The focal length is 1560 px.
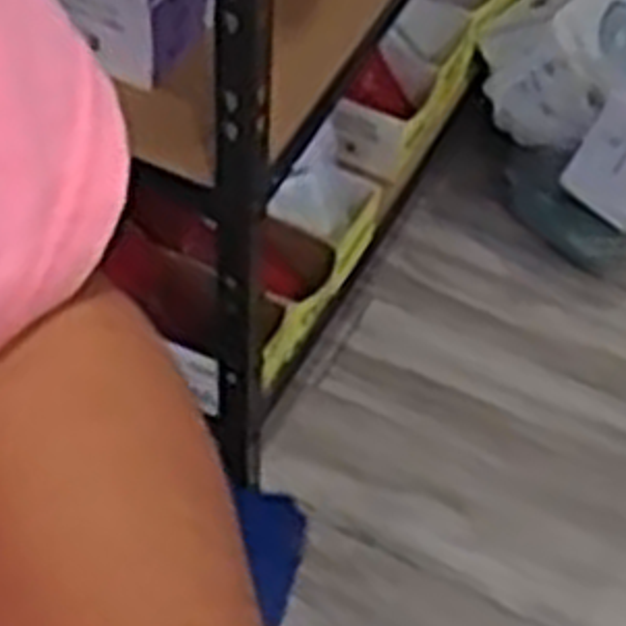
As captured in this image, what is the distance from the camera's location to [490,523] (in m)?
1.607

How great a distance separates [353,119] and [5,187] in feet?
4.271

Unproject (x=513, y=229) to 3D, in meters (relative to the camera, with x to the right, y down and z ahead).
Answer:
(0.236, -0.098, 1.866)

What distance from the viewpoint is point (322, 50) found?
1.390m

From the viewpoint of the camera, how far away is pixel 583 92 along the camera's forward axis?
1695 millimetres

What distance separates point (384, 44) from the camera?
170.7cm

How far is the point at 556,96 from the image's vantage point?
1.714 m

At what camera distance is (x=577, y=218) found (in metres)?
1.780

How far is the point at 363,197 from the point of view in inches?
62.22

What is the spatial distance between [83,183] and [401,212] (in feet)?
4.797

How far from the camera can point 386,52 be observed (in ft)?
5.556

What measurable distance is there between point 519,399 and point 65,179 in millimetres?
1395

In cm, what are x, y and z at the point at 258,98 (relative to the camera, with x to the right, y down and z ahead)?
(-4.0, -15.5, 114.1)

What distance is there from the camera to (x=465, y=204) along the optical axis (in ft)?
6.173

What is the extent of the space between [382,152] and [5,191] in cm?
131.1

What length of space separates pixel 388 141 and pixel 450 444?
32.7 centimetres

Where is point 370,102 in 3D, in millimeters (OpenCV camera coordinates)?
(59, -218, 1645)

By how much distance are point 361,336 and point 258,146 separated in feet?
1.971
